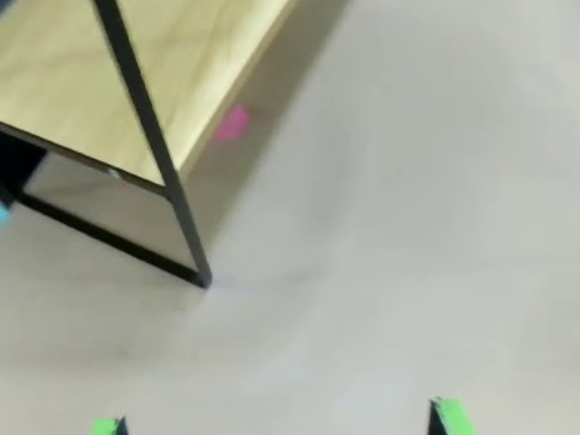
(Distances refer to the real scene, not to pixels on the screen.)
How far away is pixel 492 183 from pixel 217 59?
283mm

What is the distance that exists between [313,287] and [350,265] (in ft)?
0.119

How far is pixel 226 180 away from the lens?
0.472m

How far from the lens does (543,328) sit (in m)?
0.416

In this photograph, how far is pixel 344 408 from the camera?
38.9 centimetres

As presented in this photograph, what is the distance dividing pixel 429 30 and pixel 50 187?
0.422 meters

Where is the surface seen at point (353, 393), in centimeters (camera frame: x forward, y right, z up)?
(39.4, 5.0, -13.2)

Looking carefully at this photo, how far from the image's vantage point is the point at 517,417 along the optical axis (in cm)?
38.4

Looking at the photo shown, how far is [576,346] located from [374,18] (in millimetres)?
385

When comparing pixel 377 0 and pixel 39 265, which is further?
pixel 377 0

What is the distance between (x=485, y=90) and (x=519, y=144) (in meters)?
0.068

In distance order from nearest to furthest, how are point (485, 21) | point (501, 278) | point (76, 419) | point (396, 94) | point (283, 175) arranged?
point (76, 419) < point (501, 278) < point (283, 175) < point (396, 94) < point (485, 21)

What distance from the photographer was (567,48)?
556 millimetres

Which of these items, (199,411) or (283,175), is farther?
(283,175)

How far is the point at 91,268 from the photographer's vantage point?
17.14 inches

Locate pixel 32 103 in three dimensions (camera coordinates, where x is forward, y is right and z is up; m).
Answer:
(0.311, -0.161, 0.075)

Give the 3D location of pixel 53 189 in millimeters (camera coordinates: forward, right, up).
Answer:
(470, -218, 29)

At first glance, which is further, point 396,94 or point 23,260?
point 396,94

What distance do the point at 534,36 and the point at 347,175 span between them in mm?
302

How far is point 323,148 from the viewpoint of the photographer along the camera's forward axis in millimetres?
488

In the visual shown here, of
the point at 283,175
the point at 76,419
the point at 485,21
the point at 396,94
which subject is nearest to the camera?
the point at 76,419

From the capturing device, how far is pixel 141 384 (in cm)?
39.3

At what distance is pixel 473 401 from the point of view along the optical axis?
0.391 metres
